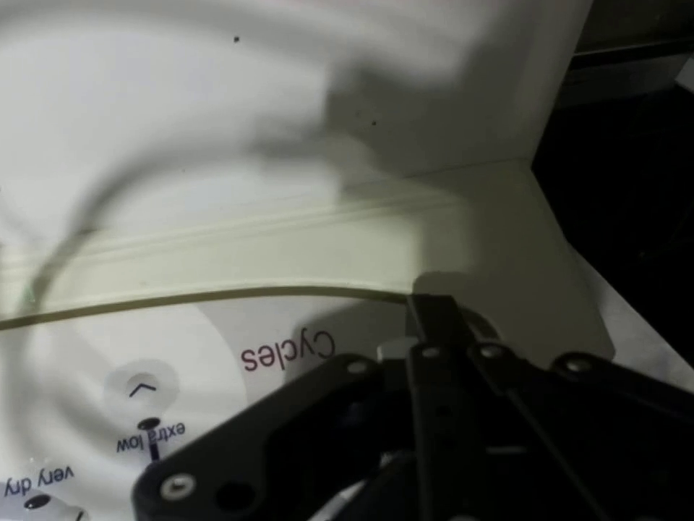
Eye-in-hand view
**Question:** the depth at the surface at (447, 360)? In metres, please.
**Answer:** ~0.124 m

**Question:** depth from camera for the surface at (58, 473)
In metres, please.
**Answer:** ~0.145 m

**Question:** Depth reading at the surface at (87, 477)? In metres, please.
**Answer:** ~0.146 m

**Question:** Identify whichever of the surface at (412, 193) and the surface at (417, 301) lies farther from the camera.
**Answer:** the surface at (412, 193)

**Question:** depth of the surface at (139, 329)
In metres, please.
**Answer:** ~0.165 m

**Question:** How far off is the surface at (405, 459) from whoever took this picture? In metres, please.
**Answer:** ~0.095 m

